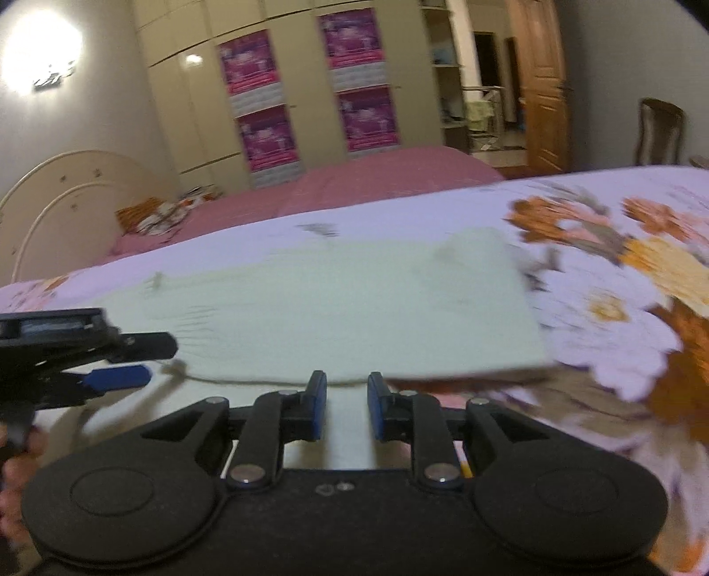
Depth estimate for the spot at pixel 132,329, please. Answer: About 27 cm.
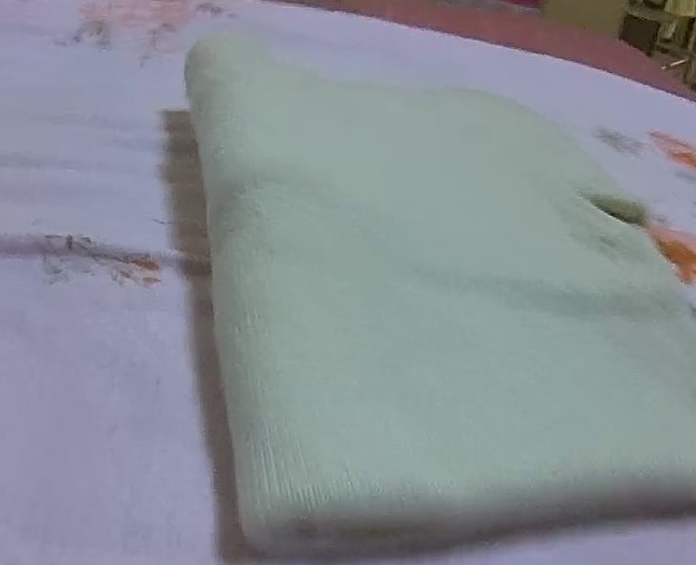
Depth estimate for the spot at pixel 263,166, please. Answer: About 27 cm.
